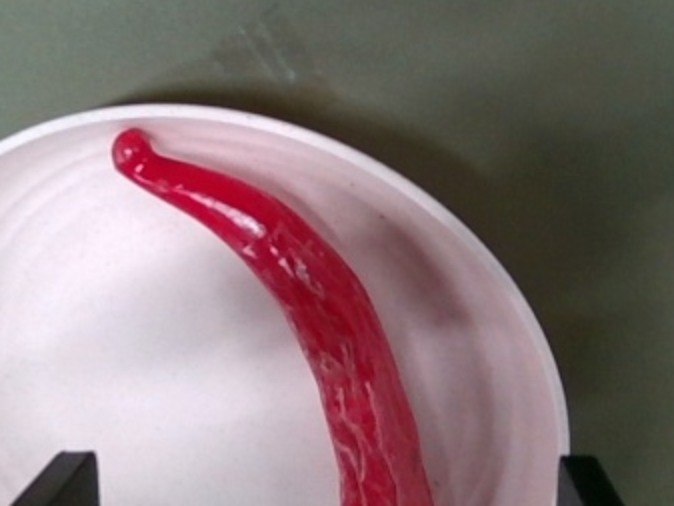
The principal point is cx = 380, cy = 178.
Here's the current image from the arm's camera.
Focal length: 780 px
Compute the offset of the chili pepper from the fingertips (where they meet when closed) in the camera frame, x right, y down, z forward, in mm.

(12, 22, 44)

